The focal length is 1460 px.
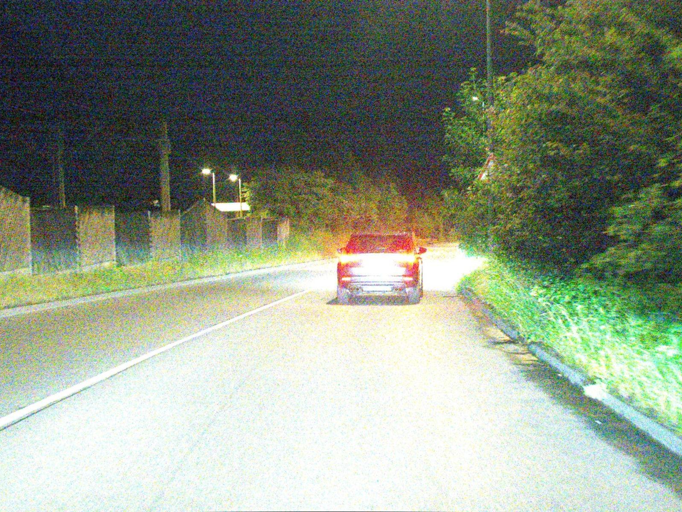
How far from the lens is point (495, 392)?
14.2m

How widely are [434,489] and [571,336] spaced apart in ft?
25.3

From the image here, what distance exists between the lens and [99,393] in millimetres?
13705

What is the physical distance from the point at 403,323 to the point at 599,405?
1176 centimetres

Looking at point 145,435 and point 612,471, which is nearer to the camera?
point 612,471

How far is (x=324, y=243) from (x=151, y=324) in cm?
5121

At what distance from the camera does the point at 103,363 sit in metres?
17.0

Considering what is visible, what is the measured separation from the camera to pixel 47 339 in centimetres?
2095

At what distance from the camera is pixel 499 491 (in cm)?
873

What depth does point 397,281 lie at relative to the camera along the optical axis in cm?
3032

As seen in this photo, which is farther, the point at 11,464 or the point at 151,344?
the point at 151,344

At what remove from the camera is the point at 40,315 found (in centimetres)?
2701

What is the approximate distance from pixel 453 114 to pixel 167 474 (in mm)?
38515

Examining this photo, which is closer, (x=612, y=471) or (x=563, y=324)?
(x=612, y=471)

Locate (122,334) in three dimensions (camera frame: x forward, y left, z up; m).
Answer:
(21.89, 3.28, -1.17)

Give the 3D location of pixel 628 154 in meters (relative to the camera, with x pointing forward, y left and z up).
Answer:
(14.33, -2.82, 0.99)

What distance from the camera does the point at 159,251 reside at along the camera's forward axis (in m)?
43.4

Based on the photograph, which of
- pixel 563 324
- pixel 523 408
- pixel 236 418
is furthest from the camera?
pixel 563 324

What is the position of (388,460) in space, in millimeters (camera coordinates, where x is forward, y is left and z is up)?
(9894, -320, -1373)

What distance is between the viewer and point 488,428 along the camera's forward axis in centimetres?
1154

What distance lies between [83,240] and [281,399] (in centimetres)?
2265

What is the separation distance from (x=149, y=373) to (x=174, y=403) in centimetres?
283

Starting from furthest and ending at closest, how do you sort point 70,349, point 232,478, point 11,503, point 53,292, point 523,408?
point 53,292
point 70,349
point 523,408
point 232,478
point 11,503
